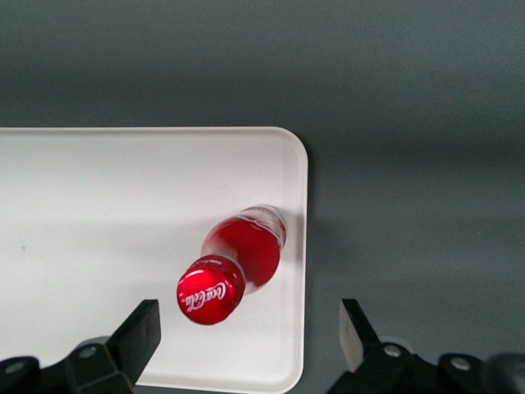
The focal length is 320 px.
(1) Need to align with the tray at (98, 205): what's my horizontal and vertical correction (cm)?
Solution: left: 16.9 centimeters, up: 2.1 centimeters
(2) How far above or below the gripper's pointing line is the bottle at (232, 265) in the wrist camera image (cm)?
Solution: up: 2.2 centimeters
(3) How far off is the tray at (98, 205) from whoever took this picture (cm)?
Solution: 33.4 centimeters
